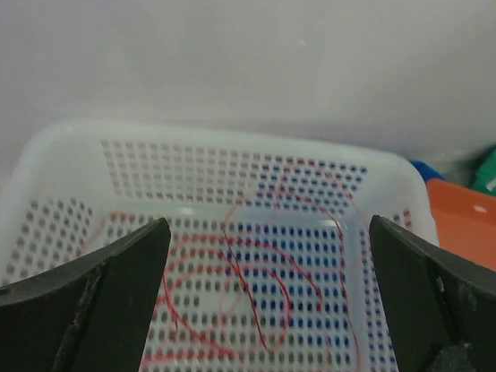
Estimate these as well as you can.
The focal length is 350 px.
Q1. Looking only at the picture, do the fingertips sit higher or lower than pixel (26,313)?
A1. higher

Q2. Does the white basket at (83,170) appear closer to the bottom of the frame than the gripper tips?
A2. no

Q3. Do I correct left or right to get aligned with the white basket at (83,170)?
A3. left

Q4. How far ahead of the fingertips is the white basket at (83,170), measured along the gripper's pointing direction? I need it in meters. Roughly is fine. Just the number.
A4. 0.13

